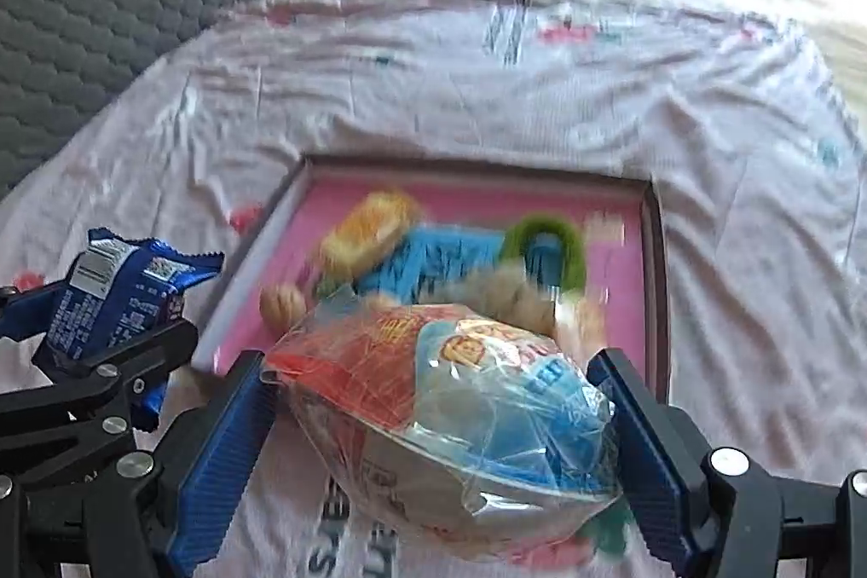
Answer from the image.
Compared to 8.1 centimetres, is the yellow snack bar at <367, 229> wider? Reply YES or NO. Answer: NO.
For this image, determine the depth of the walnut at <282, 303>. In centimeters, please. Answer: 34 centimetres.
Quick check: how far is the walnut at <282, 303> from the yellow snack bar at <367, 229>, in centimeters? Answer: 8 centimetres.
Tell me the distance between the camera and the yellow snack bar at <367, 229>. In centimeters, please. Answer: 38 centimetres.
